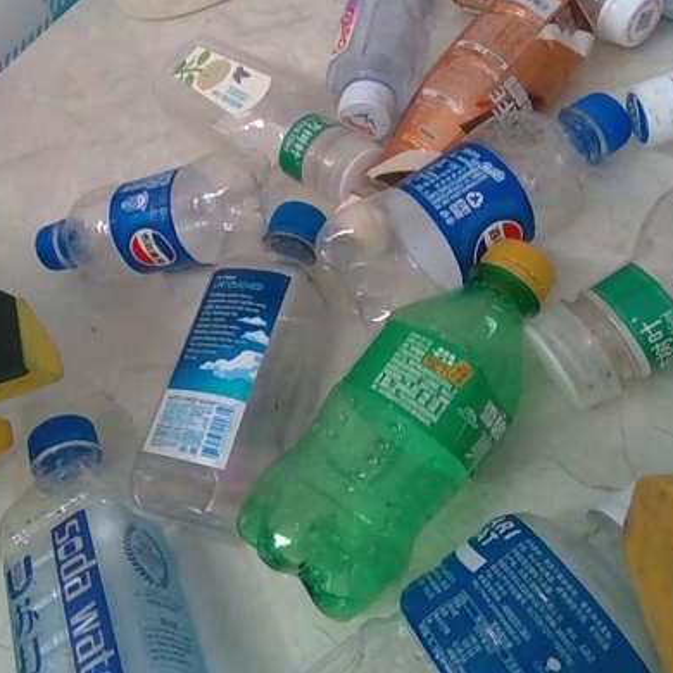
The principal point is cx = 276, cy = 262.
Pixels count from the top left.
Question: Give me the signed offset of the green bottle from the camera along each of the axes x right, y down, z forward, in inches.
Answer: (1.7, 2.5, 9.2)

